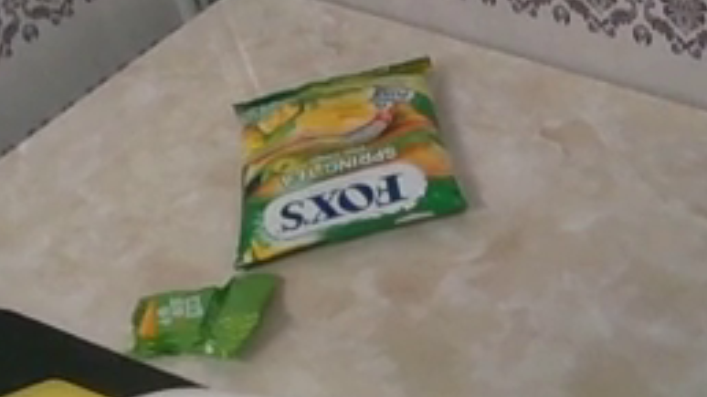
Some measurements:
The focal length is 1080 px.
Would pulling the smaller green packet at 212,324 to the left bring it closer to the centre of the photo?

no

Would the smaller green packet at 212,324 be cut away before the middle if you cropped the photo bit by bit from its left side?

yes

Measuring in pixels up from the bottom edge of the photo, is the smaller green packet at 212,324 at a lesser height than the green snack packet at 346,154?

yes

